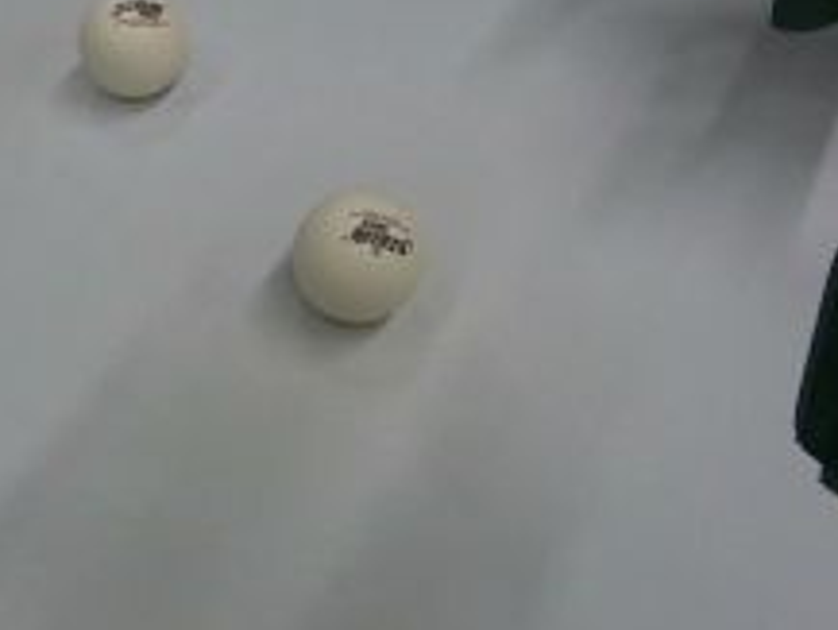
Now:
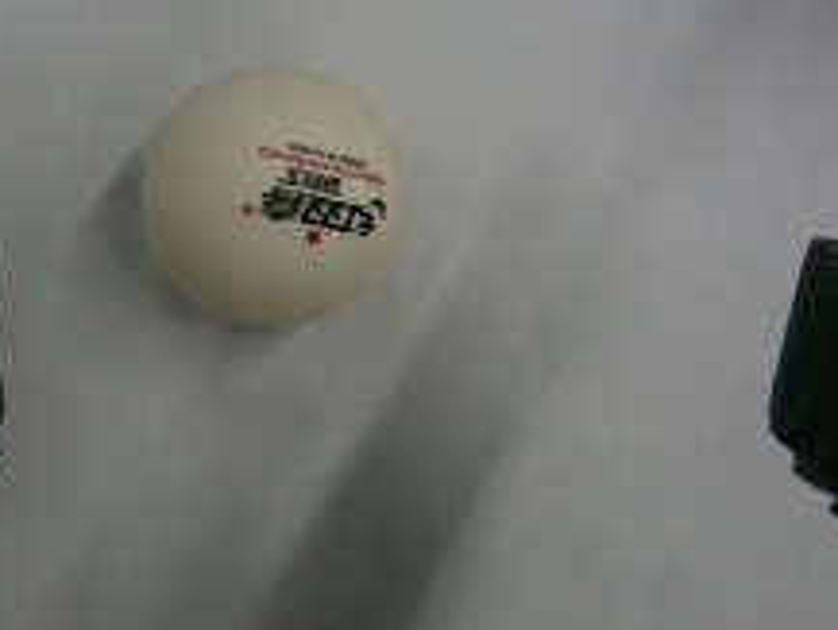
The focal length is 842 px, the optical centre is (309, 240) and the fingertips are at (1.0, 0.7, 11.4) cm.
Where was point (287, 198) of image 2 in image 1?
[362, 233]
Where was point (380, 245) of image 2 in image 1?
[413, 264]
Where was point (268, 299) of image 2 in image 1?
[356, 288]
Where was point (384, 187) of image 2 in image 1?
[411, 235]
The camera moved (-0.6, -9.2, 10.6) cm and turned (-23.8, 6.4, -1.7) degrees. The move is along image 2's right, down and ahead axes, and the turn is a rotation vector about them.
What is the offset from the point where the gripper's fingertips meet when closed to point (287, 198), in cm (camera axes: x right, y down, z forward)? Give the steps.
Same point in image 1: (362, 233)
Lens distortion: small
With the camera's turn undone = (362, 233) rotated by (23.8, -6.4, 1.7) degrees = (273, -140)
Disparity in y = -140 - 198 = -338 px
Pixels from centre = -140 - 240 = -380 px
Depth = (focal length · move down - pixels from centre · move ahead) / disparity = (842 · (-9.2) - (-380) · 10.6) / (-338) = (-7746.4 - (-4028)) / (-338) = -3718.4 / (-338) = 11.0 cm
Right of the camera = (x - centre x) · depth / focal length = (287 - 309) · 11.0 / 842 = -0.3 cm
Down from the camera = (y - centre y) · depth / focal length = (198 - 240) · 11.0 / 842 = -0.5 cm
From the fingertips = (right, down, depth) - fingertips = (-0.3, -0.5, 11.0) - (1.0, 0.7, 11.4) = (-1.3, -1.2, -0.4) cm
Would closing now pinch that exact spot? maybe
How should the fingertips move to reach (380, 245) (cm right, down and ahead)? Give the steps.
Same point in image 1: (413, 264)
Lens distortion: small
With the camera's turn undone = (413, 264) rotated by (23.8, -6.4, 1.7) degrees = (326, -100)
Disparity in y = -100 - 245 = -345 px
Pixels from centre = -100 - 240 = -340 px
Depth = (focal length · move down - pixels from centre · move ahead) / disparity = (842 · (-9.2) - (-340) · 10.6) / (-345) = (-7746.4 - (-3604)) / (-345) = -4142.4 / (-345) = 12.0 cm
Right of the camera = (x - centre x) · depth / focal length = (380 - 309) · 12.0 / 842 = 1.0 cm
Down from the camera = (y - centre y) · depth / focal length = (245 - 240) · 12.0 / 842 = 0.1 cm
From the fingertips = (right, down, depth) - fingertips = (1.0, 0.1, 12.0) - (1.0, 0.7, 11.4) = (0.0, -0.6, 0.6) cm
Would closing now pinch that exact spot? maybe
